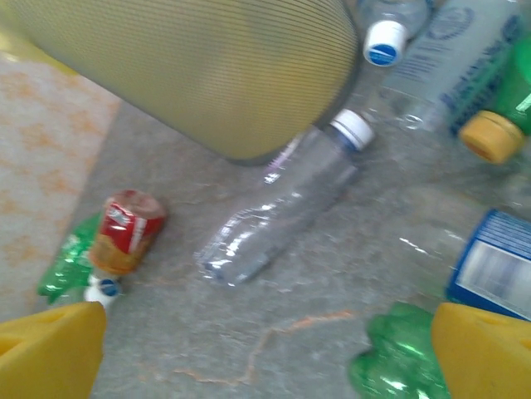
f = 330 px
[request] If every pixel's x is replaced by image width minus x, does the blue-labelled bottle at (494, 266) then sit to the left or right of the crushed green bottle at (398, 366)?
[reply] Left.
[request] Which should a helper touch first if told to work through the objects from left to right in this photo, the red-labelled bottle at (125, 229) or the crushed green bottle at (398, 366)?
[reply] The red-labelled bottle.
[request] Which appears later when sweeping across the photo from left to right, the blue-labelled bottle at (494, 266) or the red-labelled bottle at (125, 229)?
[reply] The blue-labelled bottle.
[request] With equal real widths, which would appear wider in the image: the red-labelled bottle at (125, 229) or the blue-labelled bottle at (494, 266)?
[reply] The blue-labelled bottle.
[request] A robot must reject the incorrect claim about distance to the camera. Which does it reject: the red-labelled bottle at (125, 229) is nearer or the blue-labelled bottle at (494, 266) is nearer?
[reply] The red-labelled bottle is nearer.
